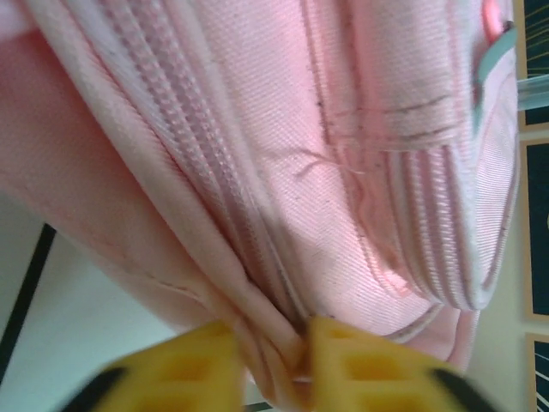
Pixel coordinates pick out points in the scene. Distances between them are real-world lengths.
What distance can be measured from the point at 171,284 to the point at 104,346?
5.0cm

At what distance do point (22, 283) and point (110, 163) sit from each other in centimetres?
5.0

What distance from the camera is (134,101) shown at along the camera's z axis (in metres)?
0.07

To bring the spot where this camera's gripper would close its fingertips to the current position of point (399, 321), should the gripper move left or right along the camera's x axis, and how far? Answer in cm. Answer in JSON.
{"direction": "right", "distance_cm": 3.6}

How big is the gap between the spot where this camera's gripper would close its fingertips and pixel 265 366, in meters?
0.01

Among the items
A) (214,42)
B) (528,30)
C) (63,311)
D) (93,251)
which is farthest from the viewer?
(528,30)

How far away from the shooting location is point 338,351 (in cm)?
7.1

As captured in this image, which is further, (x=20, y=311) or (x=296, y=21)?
(x=20, y=311)

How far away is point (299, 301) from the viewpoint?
0.285 ft

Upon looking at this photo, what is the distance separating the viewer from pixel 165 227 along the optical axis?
83 mm

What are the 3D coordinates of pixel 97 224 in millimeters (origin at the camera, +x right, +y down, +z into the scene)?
(-42, 4, 81)

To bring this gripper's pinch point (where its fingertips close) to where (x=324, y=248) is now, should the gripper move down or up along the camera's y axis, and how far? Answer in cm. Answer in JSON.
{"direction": "up", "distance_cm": 2.4}

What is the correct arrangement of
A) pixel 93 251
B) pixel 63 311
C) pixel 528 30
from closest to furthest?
1. pixel 93 251
2. pixel 63 311
3. pixel 528 30

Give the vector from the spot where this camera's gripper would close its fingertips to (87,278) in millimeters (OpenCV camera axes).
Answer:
(-62, -11, 17)

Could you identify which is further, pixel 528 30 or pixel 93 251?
pixel 528 30

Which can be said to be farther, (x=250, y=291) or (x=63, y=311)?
(x=63, y=311)

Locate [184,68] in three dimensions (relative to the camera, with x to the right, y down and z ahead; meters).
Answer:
(-0.016, -0.026, 0.062)

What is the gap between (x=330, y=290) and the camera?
0.09 metres

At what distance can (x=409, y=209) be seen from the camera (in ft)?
0.27

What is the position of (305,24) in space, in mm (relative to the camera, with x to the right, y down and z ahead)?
(7, -38, 70)

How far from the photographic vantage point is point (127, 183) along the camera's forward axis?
80mm

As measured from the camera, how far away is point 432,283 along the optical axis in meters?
0.09

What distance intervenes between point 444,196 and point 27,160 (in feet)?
0.30

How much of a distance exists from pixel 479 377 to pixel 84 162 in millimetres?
688

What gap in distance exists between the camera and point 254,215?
0.08 m

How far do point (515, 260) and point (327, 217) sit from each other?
0.66 m

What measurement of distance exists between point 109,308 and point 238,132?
0.274 feet
